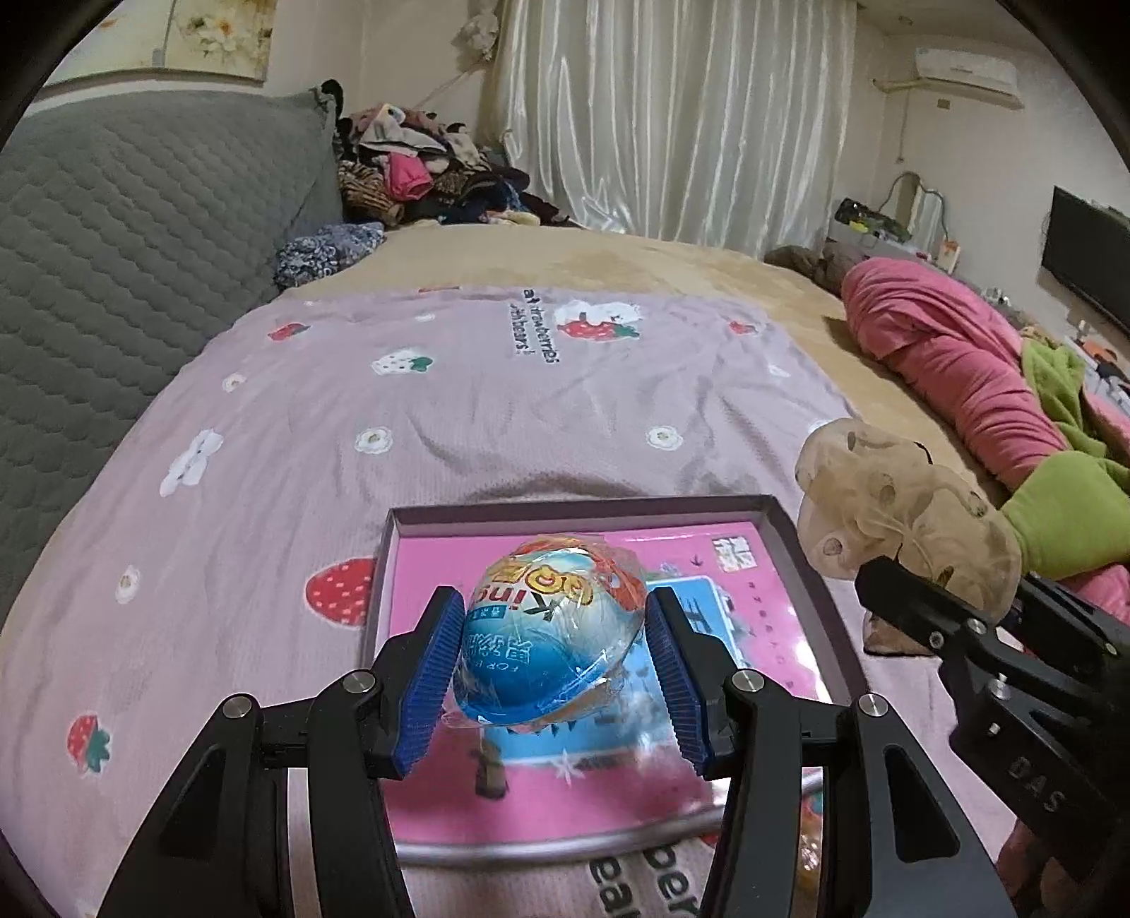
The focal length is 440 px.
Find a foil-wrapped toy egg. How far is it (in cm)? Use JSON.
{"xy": [549, 628], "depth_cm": 10.6}
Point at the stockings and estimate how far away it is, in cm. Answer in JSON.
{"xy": [897, 509], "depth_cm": 9.9}
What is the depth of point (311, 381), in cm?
43.9
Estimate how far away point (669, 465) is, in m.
0.381
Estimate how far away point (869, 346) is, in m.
0.673
